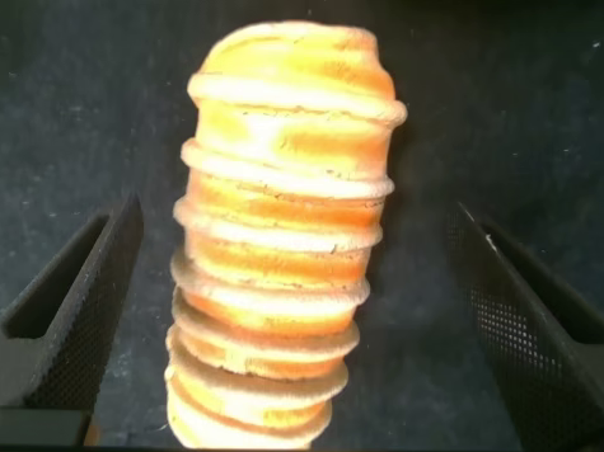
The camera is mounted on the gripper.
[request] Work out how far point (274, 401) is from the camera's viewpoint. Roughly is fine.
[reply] From the lens, point (274, 401) is about 12 cm away.
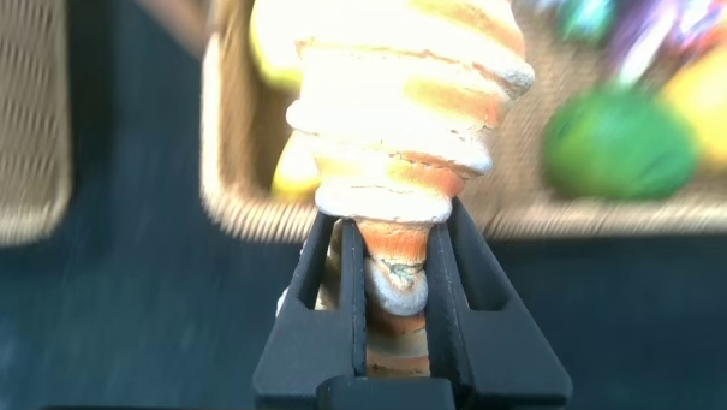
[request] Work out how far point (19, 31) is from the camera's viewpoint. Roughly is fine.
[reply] From the lens, point (19, 31) is about 19 cm away.
